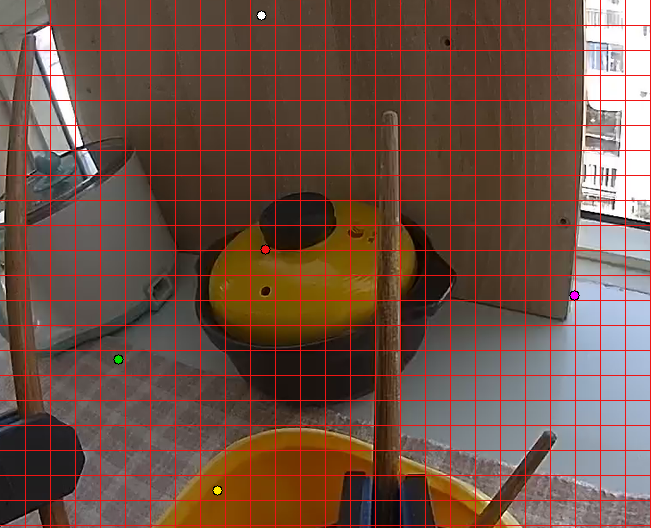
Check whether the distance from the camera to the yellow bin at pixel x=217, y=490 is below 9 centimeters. No.
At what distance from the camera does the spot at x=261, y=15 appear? Around 38.3 centimeters.
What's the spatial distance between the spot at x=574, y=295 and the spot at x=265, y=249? Around 25.0 centimeters.
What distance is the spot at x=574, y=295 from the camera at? Around 39.9 centimeters.
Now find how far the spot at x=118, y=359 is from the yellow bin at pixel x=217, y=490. Around 32.8 centimeters.
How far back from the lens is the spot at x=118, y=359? Around 45.3 centimeters.
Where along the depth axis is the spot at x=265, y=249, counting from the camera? Around 34.7 centimeters.
